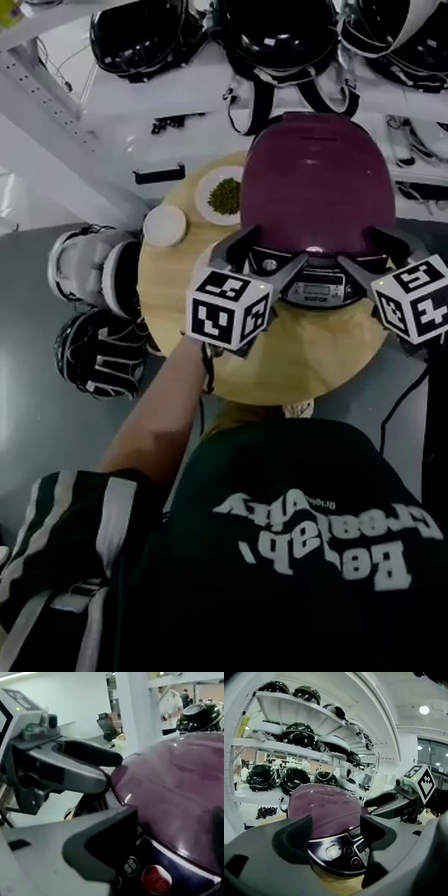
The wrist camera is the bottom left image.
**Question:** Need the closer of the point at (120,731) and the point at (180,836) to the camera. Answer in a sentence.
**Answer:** Of the point at (120,731) and the point at (180,836), nearest the camera position is the point at (180,836).

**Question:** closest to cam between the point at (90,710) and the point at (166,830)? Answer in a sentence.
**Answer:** For the point at (90,710) versus the point at (166,830), closer to the camera is the point at (166,830).

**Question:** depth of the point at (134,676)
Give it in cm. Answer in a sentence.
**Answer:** The range from the camera to the point at (134,676) is 68.1 centimetres.

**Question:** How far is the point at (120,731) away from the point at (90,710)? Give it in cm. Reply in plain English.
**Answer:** Straight-line distance, the point at (120,731) to the point at (90,710): 116.1 centimetres.

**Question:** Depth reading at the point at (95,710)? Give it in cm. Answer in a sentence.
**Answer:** The point at (95,710) appears at a camera distance of 395.0 centimetres.

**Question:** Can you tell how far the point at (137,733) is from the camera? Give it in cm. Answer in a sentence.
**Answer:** The z-distance from the camera to the point at (137,733) is 89.5 centimetres.

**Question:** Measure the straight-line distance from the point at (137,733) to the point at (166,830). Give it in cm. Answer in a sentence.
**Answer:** The point at (137,733) and the point at (166,830) are 88.8 centimetres apart.

